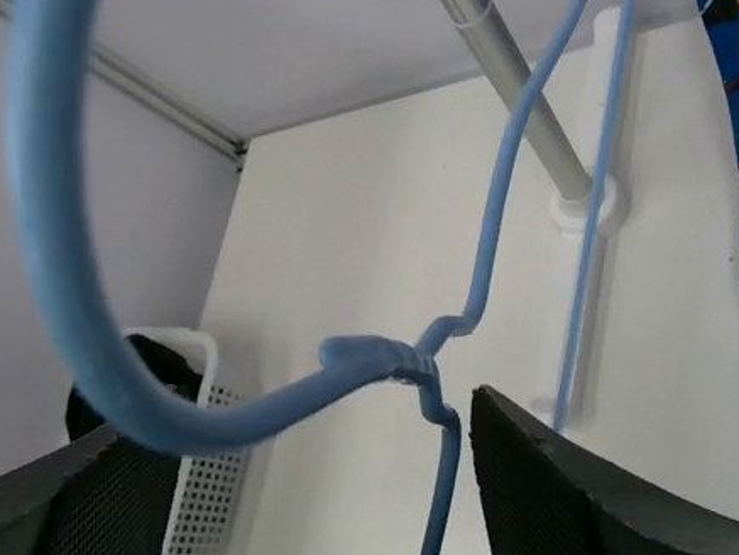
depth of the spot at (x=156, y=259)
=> 893 millimeters
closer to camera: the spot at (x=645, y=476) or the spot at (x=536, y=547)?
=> the spot at (x=536, y=547)
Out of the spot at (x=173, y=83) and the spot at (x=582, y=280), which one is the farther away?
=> the spot at (x=173, y=83)
